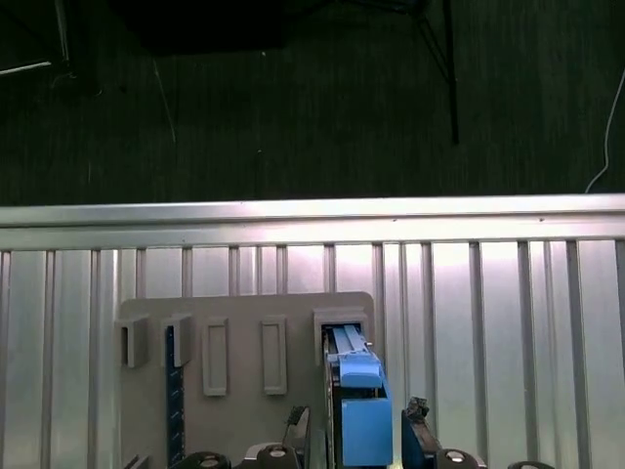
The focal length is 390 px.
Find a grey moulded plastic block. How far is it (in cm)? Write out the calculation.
Location: (133, 329)
Edges: (132, 318), (134, 368)
Apparent size = sqrt((134 - 132)**2 + (368 - 318)**2) = 50 px
Actual size ~ 3.7 cm
Distance = focal length * actual size / apparent size = 390 * 3.7 / 50 = 28.9 cm
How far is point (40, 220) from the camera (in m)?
0.319
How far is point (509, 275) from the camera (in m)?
0.313
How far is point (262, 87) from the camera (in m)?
1.139
